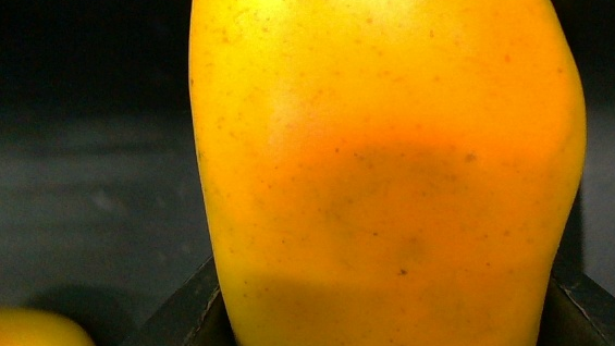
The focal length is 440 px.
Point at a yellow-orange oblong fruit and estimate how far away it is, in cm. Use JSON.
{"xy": [388, 108], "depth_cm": 5.8}
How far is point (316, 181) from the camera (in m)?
0.06
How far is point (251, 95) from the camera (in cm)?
5.9
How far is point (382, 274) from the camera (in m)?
0.06
